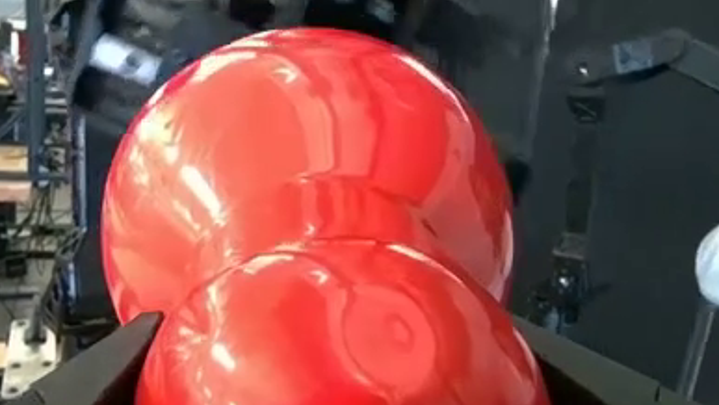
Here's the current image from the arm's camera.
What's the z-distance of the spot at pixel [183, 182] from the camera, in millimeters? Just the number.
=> 105
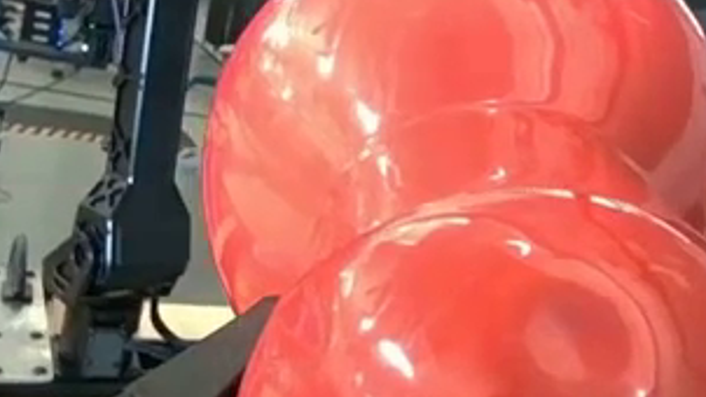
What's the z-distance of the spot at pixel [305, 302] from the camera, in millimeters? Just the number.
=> 75
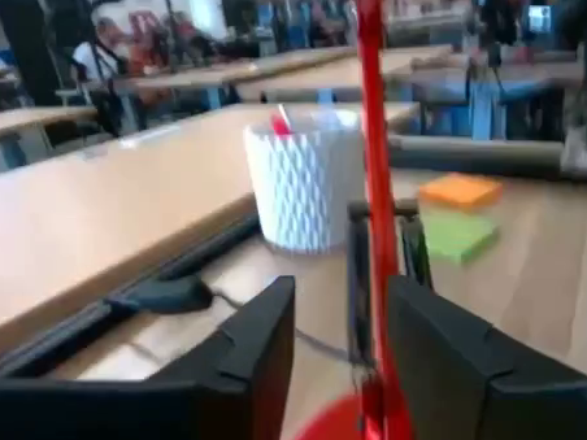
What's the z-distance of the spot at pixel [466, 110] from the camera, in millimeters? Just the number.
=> 2075
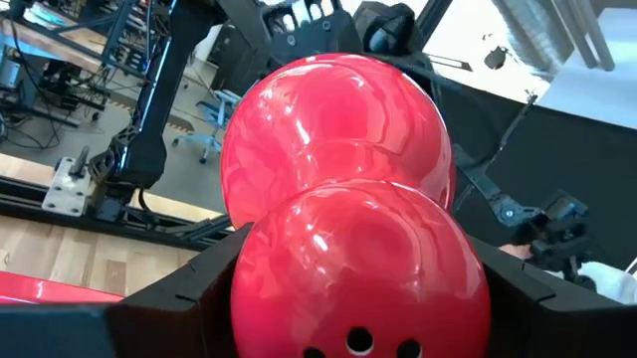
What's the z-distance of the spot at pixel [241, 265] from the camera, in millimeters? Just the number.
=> 71
